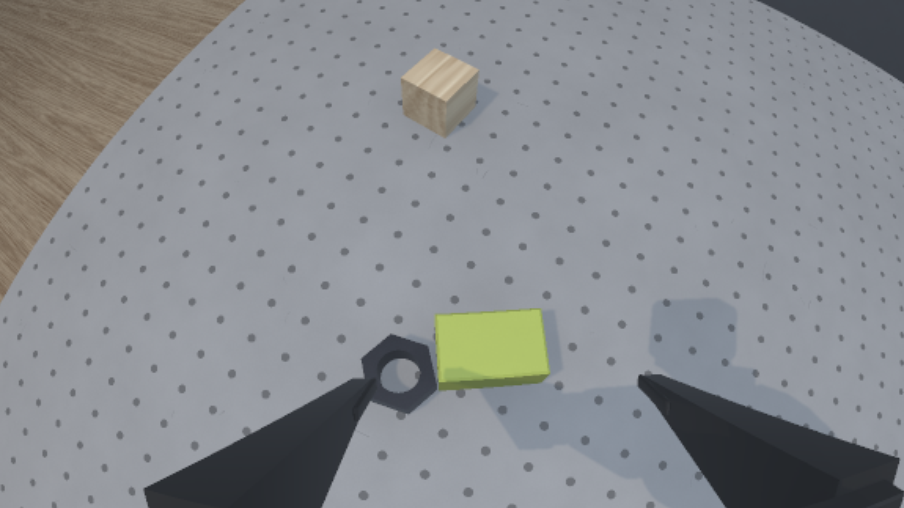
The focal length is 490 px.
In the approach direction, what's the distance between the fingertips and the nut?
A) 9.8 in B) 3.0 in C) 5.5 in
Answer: B
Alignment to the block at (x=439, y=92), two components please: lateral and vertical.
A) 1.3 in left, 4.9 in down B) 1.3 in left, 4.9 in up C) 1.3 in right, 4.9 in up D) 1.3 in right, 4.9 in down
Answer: B
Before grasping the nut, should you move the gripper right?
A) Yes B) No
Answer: B
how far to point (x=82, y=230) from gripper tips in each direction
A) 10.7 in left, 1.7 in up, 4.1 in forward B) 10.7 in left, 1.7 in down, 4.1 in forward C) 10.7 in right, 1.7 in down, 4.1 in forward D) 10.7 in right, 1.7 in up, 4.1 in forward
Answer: A
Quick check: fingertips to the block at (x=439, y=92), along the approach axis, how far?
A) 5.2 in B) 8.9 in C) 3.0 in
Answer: A
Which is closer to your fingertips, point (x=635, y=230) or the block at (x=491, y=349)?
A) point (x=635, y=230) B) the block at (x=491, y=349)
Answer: B
